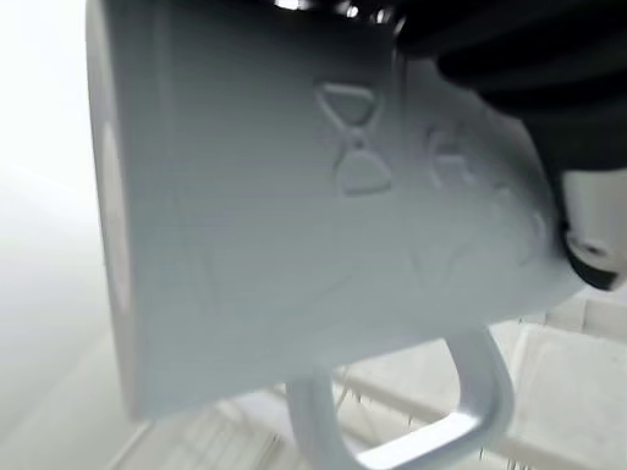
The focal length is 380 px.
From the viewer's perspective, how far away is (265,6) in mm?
62

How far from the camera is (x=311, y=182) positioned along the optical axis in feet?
0.202

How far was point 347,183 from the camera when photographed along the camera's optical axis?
64mm

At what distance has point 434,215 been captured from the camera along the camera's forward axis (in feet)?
0.235

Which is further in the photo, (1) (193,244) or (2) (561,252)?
(2) (561,252)

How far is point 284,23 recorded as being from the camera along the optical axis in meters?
0.062

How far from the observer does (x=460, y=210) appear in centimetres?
7.3

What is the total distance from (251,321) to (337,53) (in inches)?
1.80

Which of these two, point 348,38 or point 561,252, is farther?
point 561,252

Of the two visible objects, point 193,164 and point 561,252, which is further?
point 561,252

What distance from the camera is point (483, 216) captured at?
76 mm

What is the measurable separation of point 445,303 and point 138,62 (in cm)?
6.7

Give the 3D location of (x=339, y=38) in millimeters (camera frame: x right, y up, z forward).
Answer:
(4, 32, 63)

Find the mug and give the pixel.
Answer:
[289, 217]

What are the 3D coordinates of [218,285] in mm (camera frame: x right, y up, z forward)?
(-15, -8, 58)

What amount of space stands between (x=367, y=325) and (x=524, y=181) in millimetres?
44

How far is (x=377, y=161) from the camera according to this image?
0.215 feet

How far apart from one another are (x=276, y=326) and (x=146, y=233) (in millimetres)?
25
